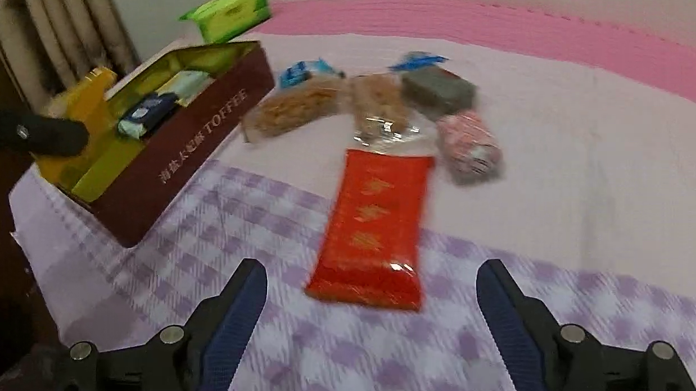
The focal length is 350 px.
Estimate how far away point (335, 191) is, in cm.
23.1
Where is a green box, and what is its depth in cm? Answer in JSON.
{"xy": [230, 14], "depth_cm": 48.0}
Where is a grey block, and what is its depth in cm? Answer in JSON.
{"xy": [438, 90], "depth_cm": 25.7}
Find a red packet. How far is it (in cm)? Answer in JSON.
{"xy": [379, 224], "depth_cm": 19.2}
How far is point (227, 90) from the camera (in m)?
0.291
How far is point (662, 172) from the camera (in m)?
0.194
